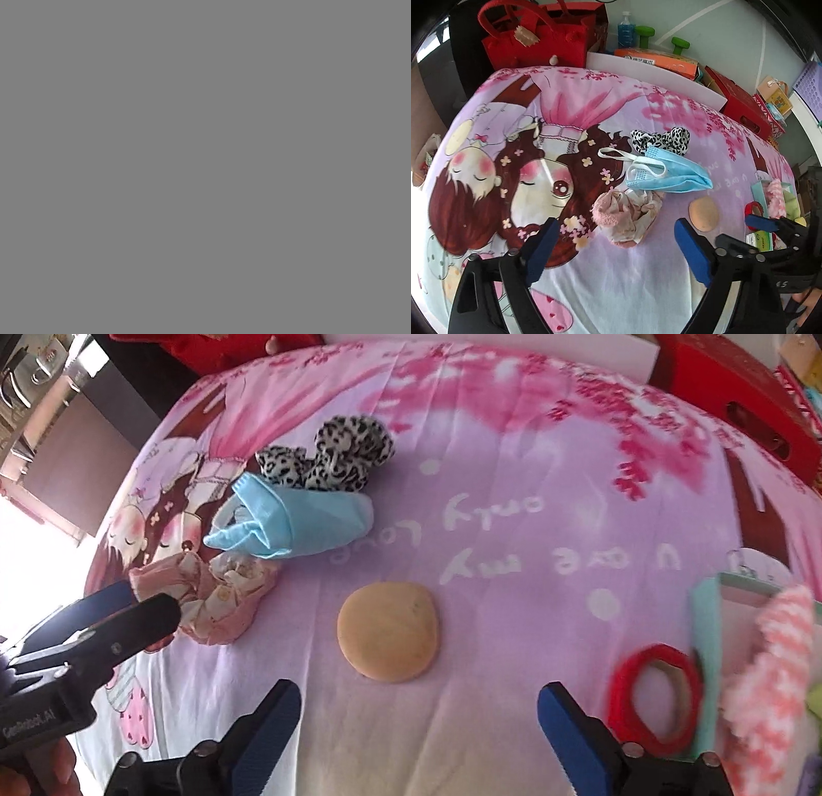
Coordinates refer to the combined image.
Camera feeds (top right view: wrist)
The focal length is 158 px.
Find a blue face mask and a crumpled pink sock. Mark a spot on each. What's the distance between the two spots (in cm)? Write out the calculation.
Blue face mask: pixel (670, 177), depth ≈ 14.6 cm
Crumpled pink sock: pixel (627, 216), depth ≈ 11.7 cm
Offset across the image ≈ 5.3 cm
Depth offset = 14.6 - 11.7 = 2.9 cm
Straight-line distance = √(offset across the image² + depth offset²) = √(5.3² + 2.9²) = 6.0 cm
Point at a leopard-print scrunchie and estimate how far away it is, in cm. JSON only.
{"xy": [665, 140], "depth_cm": 19.2}
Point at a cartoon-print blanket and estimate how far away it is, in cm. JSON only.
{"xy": [591, 282], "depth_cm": 13.3}
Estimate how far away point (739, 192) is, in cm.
22.9
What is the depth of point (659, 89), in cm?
31.8
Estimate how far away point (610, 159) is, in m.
0.200
